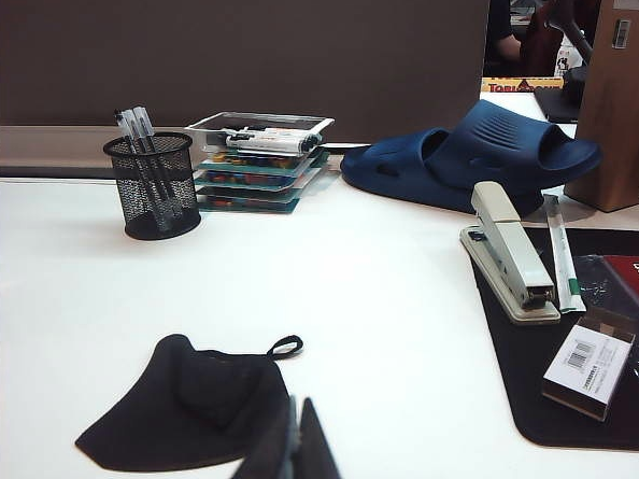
Operator: Suppose you drive the end effector forward by 500 mm. Would you still come up short of the stapler at (498, 244)?
a. No
b. Yes
Robot: a.
Operator: Find the left/right offset of the stapler at (498, 244) relative to the tips of the gripper.
a. 139 mm left
b. 139 mm right
Robot: b.
